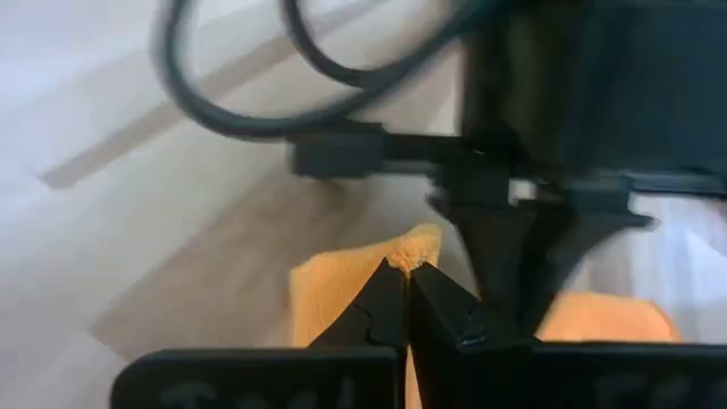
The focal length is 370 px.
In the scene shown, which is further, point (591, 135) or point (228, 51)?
point (228, 51)

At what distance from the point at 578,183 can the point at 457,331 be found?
0.335ft

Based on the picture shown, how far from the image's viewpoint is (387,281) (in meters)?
0.09

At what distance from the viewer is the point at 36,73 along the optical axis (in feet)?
0.48

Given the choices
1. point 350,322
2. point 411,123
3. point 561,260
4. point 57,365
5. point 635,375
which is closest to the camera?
point 635,375

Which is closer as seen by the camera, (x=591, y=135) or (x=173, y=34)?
(x=591, y=135)

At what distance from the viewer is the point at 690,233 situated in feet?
0.96

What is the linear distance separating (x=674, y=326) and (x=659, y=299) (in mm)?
17

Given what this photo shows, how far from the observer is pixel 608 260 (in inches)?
9.13

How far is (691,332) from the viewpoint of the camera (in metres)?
0.23

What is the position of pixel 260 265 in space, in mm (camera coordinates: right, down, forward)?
(-40, 23, 142)

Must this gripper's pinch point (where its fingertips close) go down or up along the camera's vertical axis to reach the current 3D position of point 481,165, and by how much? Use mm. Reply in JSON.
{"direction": "up", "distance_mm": 34}

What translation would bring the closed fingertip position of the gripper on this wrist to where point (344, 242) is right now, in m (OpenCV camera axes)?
(-0.019, -0.002, 0.053)

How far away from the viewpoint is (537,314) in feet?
0.50

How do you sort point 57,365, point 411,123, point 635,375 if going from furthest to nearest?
point 411,123 → point 57,365 → point 635,375

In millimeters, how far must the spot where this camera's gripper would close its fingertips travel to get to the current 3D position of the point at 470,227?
46

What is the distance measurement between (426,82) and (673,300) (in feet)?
0.71

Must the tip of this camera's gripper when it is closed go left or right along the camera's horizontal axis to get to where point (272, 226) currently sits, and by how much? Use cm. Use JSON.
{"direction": "left", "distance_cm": 4.9}

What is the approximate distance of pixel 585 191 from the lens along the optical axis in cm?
13.7

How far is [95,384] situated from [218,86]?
0.434ft

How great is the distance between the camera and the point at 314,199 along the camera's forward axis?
0.17 meters

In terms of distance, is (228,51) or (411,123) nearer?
(228,51)

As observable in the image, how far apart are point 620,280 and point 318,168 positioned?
20.7 cm

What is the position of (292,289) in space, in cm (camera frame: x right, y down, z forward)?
(-2.8, 3.2, 14.1)

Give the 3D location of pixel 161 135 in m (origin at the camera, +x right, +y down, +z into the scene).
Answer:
(-0.085, -0.030, 0.154)

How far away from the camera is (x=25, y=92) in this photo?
0.14 metres
